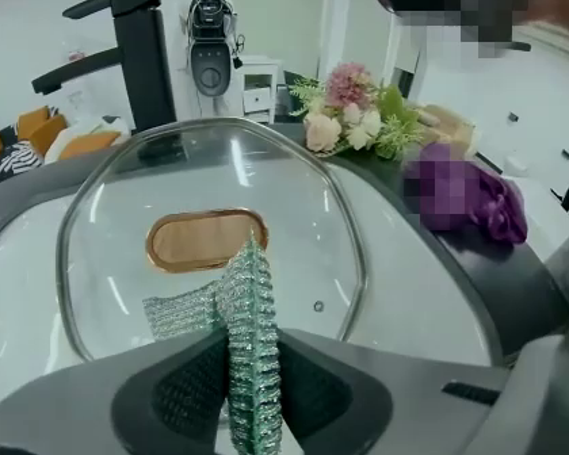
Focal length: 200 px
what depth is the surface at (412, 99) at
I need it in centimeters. 296.3 cm
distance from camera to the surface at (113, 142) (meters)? 1.272 m
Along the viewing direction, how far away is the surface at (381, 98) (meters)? 0.225 m
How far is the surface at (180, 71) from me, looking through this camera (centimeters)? 144.6 cm
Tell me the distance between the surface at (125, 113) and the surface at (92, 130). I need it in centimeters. 56.3 cm
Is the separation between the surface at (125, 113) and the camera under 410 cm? yes
